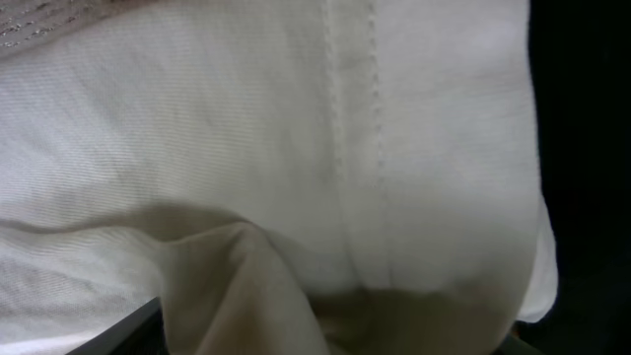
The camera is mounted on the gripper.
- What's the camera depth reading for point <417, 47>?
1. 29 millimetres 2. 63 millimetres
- 2
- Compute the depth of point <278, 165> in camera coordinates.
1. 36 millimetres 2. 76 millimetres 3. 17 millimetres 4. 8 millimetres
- 2
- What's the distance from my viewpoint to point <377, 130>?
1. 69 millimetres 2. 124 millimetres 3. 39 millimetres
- 1
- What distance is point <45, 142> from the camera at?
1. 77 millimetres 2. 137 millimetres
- 1
